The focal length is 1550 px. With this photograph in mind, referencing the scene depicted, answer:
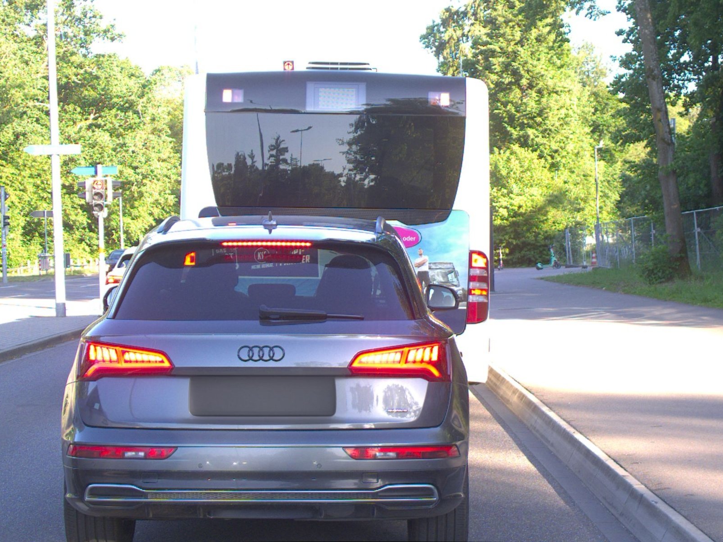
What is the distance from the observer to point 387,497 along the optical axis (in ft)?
21.5

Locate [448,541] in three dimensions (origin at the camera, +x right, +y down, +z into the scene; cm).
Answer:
(39, 121, 696)

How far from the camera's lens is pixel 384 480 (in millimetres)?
6541

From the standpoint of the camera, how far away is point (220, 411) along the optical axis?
658 cm

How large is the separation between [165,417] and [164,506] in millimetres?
371

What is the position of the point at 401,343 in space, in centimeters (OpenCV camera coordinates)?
(17, 31, 666)

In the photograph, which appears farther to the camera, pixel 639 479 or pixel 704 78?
pixel 704 78

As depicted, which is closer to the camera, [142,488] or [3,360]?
[142,488]

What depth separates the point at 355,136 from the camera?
488 inches

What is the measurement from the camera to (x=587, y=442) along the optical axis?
10.6 meters

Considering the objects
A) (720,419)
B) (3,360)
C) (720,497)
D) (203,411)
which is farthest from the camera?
(3,360)

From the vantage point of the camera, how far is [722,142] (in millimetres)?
52744

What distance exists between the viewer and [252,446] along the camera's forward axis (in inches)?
256

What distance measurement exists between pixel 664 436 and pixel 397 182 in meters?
3.02

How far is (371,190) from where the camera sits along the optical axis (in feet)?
40.5

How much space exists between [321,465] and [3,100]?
64654mm

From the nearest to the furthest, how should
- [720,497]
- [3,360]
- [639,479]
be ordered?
1. [720,497]
2. [639,479]
3. [3,360]

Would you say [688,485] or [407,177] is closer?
[688,485]

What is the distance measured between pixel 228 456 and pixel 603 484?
145 inches

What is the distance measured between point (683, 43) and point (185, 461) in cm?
4454

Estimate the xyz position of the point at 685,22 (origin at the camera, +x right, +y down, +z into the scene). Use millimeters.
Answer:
(9244, -7040, 44162)

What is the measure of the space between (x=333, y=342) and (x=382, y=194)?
5818 millimetres

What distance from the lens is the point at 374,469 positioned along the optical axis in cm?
653
